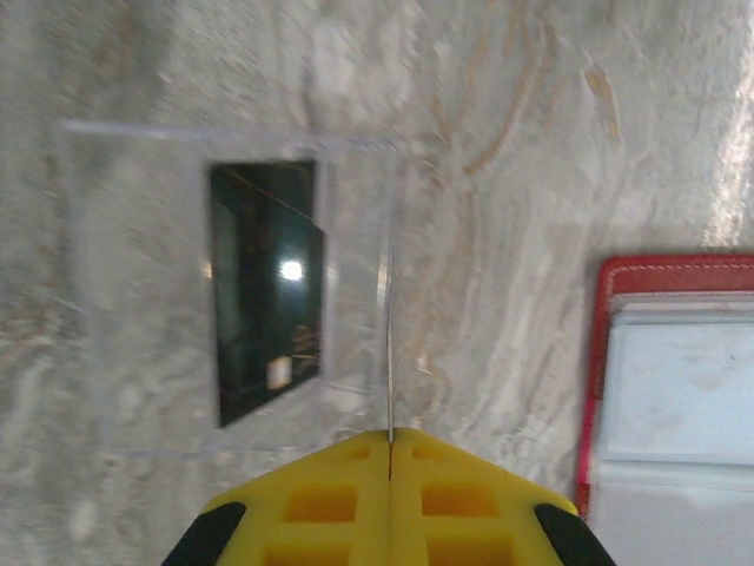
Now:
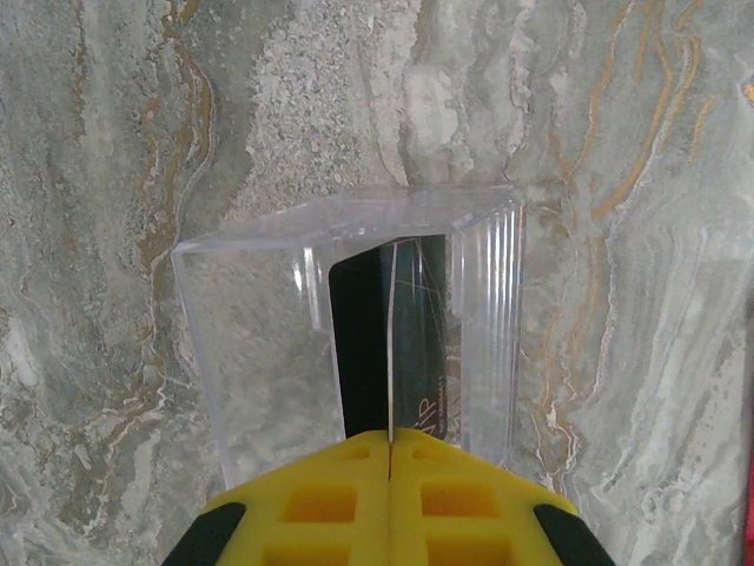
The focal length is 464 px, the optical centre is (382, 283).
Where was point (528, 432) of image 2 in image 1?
[399, 374]
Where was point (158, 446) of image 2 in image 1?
[45, 373]
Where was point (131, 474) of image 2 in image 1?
[13, 404]
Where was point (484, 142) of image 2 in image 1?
[376, 95]
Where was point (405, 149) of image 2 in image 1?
[308, 94]
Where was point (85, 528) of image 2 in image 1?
out of view
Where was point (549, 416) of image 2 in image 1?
[419, 360]
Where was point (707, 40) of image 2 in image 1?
[560, 30]
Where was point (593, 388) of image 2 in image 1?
[458, 335]
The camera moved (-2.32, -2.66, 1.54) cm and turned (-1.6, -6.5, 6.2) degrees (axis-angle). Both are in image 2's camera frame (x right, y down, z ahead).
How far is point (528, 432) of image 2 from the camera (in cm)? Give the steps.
In image 1: (399, 374)
Lens distortion: small
Without the rotation = (399, 374) rotated by (1.6, 6.5, -6.2) degrees = (461, 356)
Shift in y = 356 - 432 = -76 px
Pixels from centre = 356 - 283 = 73 px
Depth = (focal length · move down - pixels from centre · move ahead) / shift = (464 · (-2.66) - 73 · 1.54) / (-76) = (-1234.24 - 112.42) / (-76) = -1346.66 / (-76) = 17.7 cm
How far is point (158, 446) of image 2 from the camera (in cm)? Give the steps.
In image 1: (45, 373)
Lens distortion: small
Without the rotation = (45, 373) rotated by (1.6, 6.5, -6.2) degrees = (131, 384)
Shift in y = 384 - 446 = -62 px
Pixels from centre = 384 - 283 = 101 px
Depth = (focal length · move down - pixels from centre · move ahead) / shift = (464 · (-2.66) - 101 · 1.54) / (-62) = (-1234.24 - 155.54) / (-62) = -1389.78 / (-62) = 22.4 cm
